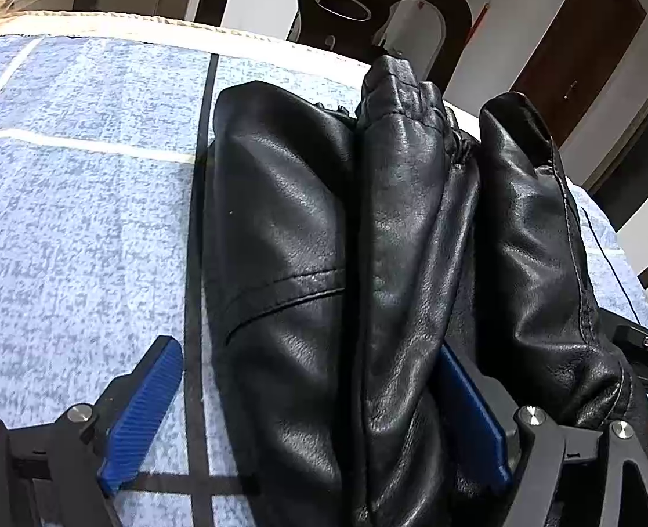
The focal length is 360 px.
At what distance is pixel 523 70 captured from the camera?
1.817m

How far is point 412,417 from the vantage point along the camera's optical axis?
0.092 metres

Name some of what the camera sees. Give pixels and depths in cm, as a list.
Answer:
- folded black leather jacket [401, 250]: 10.4 cm
- blue tablecloth [18, 192]: 11.9 cm

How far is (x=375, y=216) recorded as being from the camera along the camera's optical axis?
0.353 feet

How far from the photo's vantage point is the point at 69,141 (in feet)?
0.491

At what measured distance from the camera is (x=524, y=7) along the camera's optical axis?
160.0cm

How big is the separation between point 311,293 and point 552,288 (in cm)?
8.6

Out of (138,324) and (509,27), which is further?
(509,27)

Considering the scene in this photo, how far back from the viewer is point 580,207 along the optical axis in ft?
1.373

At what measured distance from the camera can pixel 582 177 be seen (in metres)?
2.342

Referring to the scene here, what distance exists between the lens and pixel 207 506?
0.087 m

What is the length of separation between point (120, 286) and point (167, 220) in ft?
0.134

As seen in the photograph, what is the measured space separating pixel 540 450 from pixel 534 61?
8.439ft

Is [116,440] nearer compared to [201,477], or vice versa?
[116,440]

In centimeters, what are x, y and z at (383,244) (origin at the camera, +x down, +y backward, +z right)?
(-0.6, -10.4, 1.7)

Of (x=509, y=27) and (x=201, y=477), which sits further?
(x=509, y=27)

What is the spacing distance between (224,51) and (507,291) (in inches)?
11.79

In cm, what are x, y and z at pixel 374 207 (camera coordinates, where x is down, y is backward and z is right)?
(-1.7, -10.9, 1.6)
